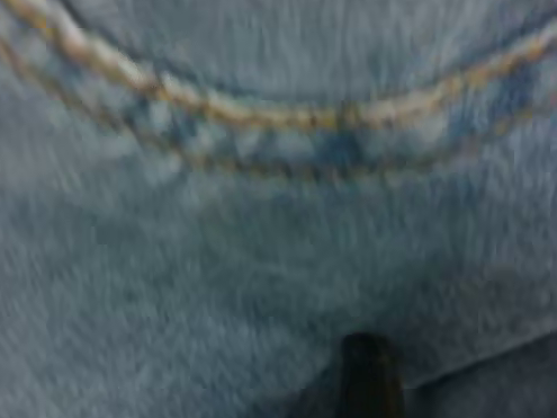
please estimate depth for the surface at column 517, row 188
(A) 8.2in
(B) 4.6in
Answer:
B
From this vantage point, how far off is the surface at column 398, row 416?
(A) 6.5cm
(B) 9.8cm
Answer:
B
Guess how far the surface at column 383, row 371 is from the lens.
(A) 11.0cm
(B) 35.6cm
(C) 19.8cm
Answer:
A
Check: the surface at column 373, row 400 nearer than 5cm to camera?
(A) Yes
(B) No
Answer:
B
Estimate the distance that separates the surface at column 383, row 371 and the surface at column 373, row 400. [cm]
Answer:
1.0cm
